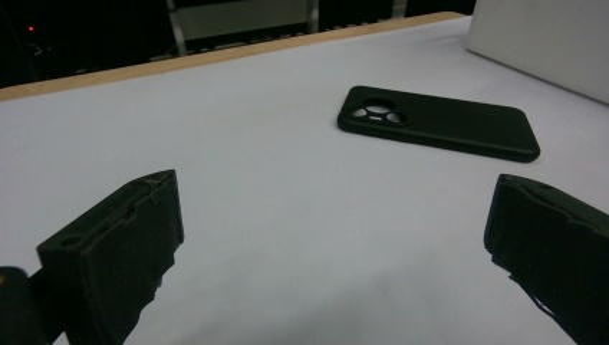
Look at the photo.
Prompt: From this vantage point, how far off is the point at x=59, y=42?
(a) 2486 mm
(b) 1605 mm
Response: (b) 1605 mm

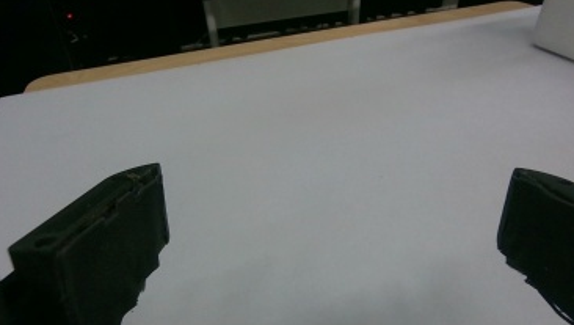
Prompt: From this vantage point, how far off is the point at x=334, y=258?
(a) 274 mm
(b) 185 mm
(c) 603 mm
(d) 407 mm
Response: (b) 185 mm

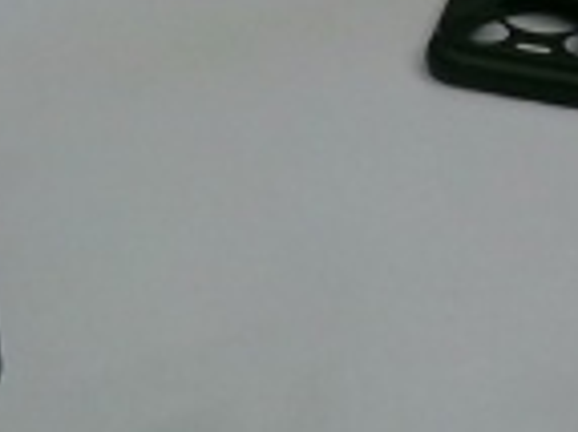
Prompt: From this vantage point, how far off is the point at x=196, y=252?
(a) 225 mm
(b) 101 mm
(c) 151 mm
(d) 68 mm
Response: (a) 225 mm

